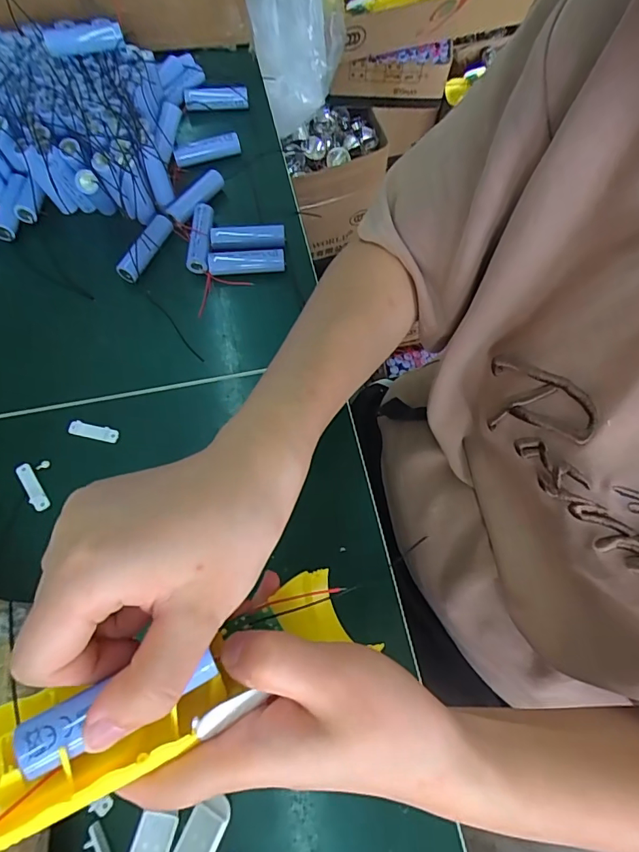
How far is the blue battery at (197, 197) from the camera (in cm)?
43.3
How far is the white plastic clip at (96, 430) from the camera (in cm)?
35.4
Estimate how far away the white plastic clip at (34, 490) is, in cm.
33.6
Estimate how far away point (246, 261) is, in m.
0.402
